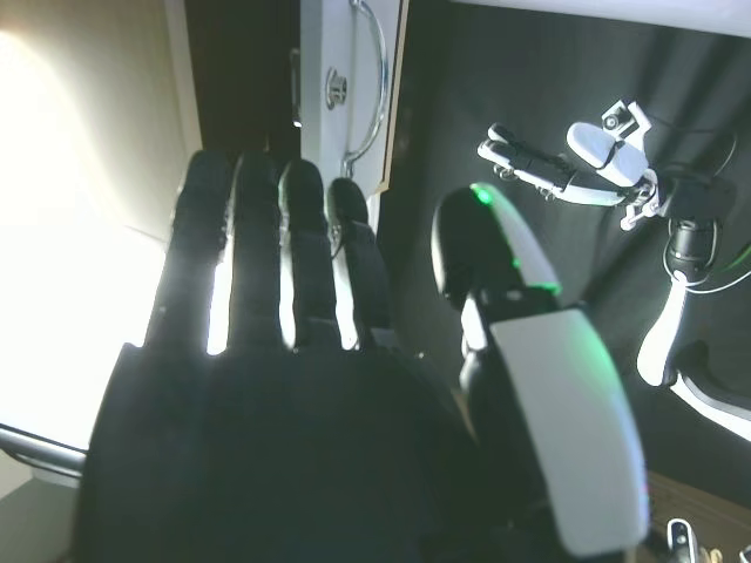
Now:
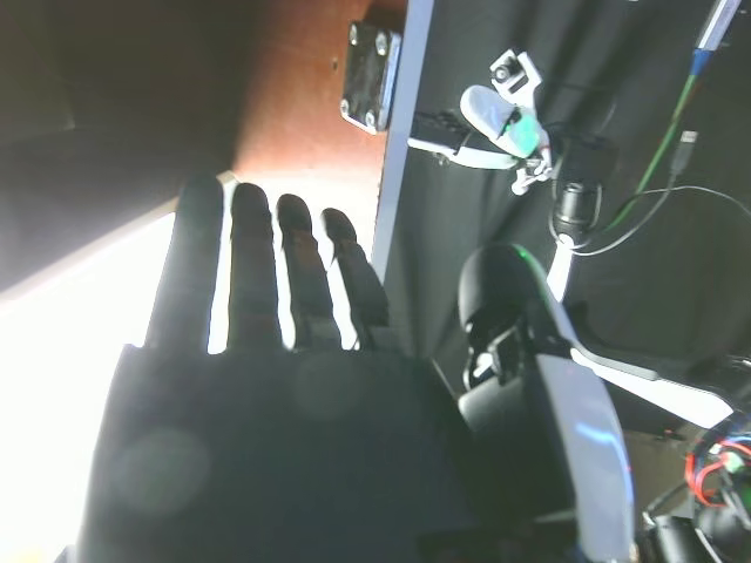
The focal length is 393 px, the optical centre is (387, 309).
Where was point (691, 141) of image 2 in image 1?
out of view
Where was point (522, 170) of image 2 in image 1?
[631, 206]
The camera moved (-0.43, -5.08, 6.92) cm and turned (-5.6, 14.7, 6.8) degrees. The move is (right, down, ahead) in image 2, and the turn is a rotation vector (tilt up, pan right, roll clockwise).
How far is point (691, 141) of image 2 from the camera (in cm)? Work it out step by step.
Match in image 1: out of view, so can't triangulate
Depth ≈ 43.8 cm
